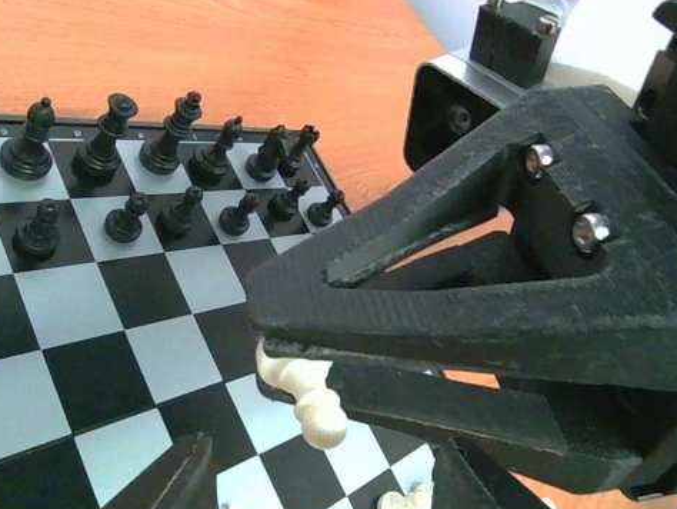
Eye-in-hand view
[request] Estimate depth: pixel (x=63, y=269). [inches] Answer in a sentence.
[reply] Along the camera's viewing axis, pixel (x=63, y=269) is 8 in out.
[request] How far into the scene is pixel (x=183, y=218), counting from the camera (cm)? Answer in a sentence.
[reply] Along the camera's viewing axis, pixel (x=183, y=218) is 25 cm out.
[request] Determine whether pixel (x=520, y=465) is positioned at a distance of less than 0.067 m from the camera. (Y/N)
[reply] N
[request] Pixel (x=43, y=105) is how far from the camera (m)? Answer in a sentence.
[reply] The z-distance from the camera to pixel (x=43, y=105) is 0.20 m.
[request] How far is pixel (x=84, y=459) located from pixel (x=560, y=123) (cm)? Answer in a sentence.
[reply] The real-world distance between pixel (x=84, y=459) and pixel (x=560, y=123) is approximately 17 cm.
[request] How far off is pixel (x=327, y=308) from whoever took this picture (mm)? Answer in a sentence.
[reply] In camera coordinates, pixel (x=327, y=308) has a depth of 100 mm.
